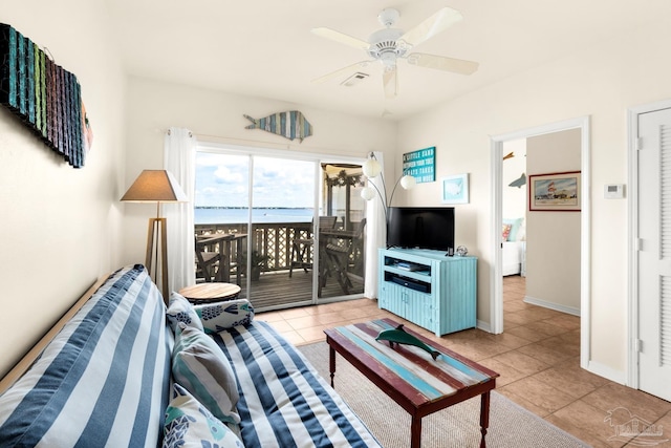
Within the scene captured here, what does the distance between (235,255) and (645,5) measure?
419 centimetres

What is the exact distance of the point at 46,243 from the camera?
3.93 ft

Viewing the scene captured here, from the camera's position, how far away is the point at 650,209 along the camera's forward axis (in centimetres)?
222

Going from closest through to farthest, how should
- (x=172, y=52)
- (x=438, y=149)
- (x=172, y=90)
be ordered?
(x=172, y=52) → (x=172, y=90) → (x=438, y=149)

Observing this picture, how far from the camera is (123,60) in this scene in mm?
2840

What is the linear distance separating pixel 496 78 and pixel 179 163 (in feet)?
11.2

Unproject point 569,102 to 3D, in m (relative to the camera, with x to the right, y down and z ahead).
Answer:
(2.01, -1.04, 2.69)

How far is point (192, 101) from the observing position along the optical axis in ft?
11.4

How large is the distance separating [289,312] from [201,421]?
314 centimetres

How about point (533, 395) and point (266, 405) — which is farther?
point (533, 395)

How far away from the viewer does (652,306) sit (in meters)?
2.22

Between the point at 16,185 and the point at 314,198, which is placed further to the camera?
the point at 314,198

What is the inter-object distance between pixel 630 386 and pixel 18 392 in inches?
133

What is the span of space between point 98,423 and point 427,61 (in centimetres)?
234

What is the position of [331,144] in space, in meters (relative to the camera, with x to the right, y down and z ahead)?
(-0.05, -1.08, 4.27)

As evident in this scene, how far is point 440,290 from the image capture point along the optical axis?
322 cm

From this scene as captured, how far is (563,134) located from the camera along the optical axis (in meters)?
4.03

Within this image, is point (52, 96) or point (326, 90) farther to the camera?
point (326, 90)

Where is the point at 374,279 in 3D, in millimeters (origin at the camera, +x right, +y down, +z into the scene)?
(573, 810, 4570)

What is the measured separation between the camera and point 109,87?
2344 mm

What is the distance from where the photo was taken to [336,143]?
4297 mm

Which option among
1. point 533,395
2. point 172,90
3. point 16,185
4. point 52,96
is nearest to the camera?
point 16,185

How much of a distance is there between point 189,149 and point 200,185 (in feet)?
1.40
